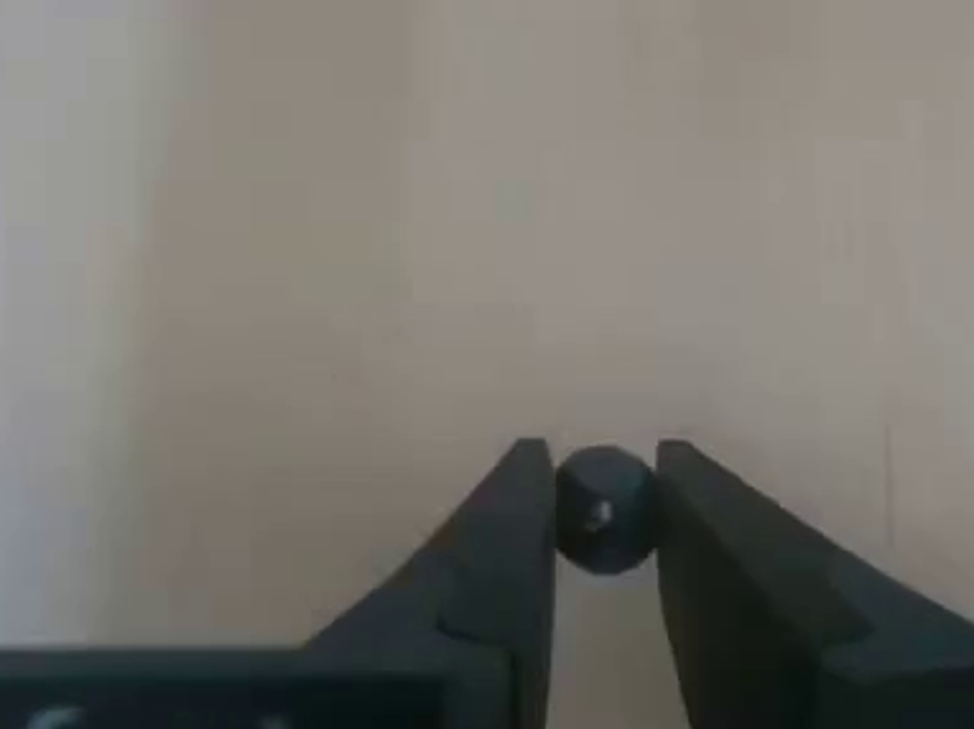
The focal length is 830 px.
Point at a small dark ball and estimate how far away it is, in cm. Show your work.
Pixel: (605, 480)
Endpoints: (608, 447), (608, 574)
Apparent span = 574 - 447 = 127 px
True span ≈ 1.6 cm
Distance from the camera = focal length · true span / apparent span = 830 · 1.6 / 127 = 10.5 cm
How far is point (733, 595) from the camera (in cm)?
7.5
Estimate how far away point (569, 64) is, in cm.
13.6
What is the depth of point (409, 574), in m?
0.07
